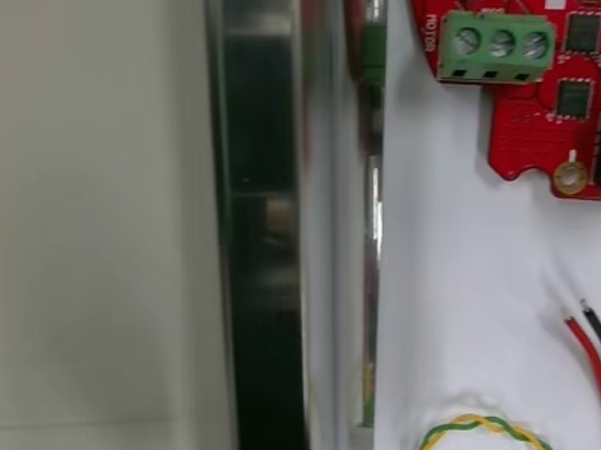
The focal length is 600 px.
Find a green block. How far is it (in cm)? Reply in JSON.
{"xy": [480, 49], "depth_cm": 8.8}
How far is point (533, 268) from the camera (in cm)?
11.5
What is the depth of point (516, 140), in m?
0.105
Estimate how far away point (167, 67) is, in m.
0.101
